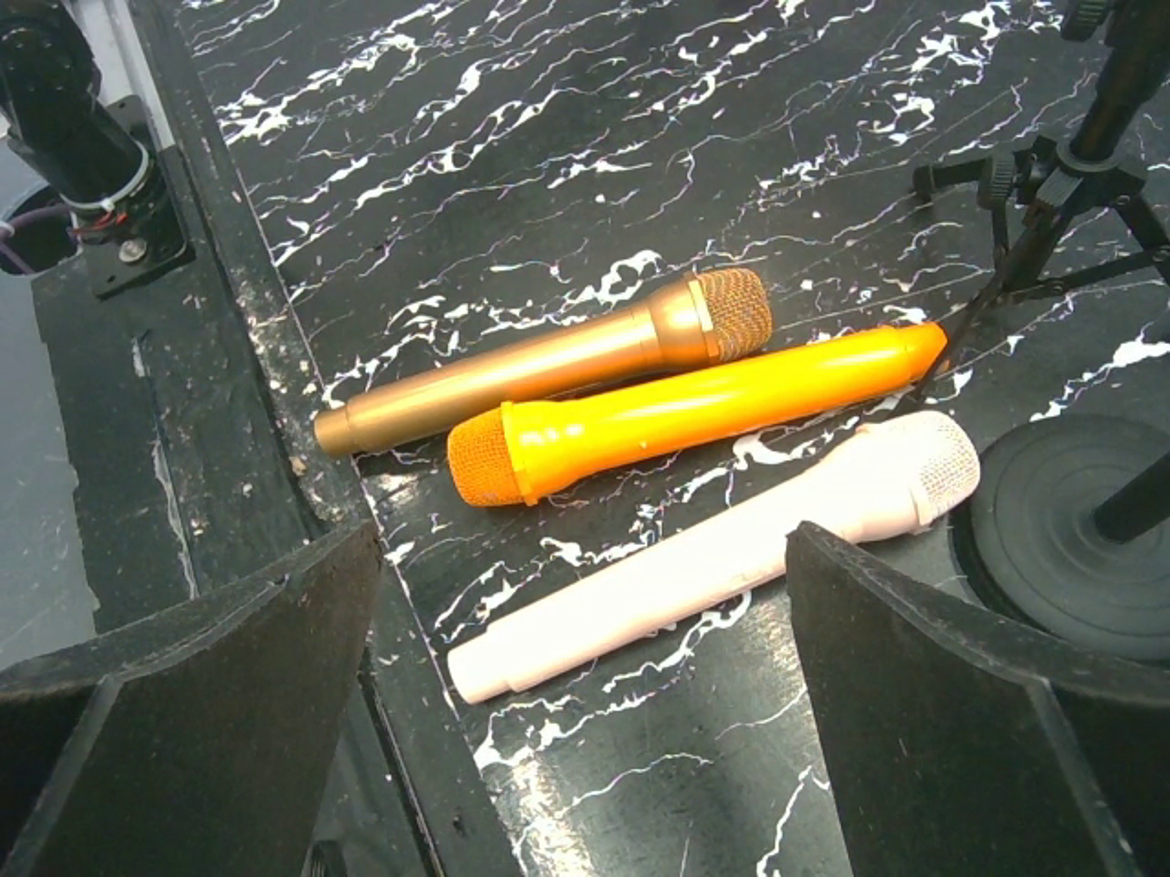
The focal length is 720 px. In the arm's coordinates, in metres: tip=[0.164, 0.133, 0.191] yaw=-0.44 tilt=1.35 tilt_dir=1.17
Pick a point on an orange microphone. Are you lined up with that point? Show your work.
Orange microphone: pixel (518, 452)
Going straight down, the gripper lands at: (655, 684)
Offset right in the image: about -0.053 m
Offset up in the image: about 0.092 m
Image right, in the arm's axes = (cos(yaw), sin(yaw)) = (cos(-0.44), sin(-0.44)) = (0.905, -0.426)
Image up, in the arm's axes = (-sin(yaw), cos(yaw)) = (0.426, 0.905)
Move = offset right * image right + offset up * image up = -0.053 * (0.905, -0.426) + 0.092 * (0.426, 0.905) = (-0.009, 0.106) m
New position = tip + move = (0.164, 0.133) + (-0.009, 0.106) = (0.155, 0.239) m
Distance to move = sqrt((-0.009)^2 + 0.106^2) = 0.106 m
Lined up (within 0.02 m)? 0.106 >= 0.02, so no
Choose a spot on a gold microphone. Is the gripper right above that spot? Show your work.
Gold microphone: pixel (708, 318)
Going straight down, the gripper lands at: (655, 684)
Offset right in the image: about 0.034 m
Offset up in the image: about 0.155 m
Image right, in the arm's axes = (cos(yaw), sin(yaw)) = (cos(-0.44), sin(-0.44)) = (0.905, -0.426)
Image up, in the arm's axes = (-sin(yaw), cos(yaw)) = (0.426, 0.905)
Move = offset right * image right + offset up * image up = 0.034 * (0.905, -0.426) + 0.155 * (0.426, 0.905) = (0.097, 0.126) m
New position = tip + move = (0.164, 0.133) + (0.097, 0.126) = (0.261, 0.259) m
Distance to move = sqrt(0.097^2 + 0.126^2) = 0.159 m
Lined up (within 0.02 m)? 0.159 >= 0.02, so no
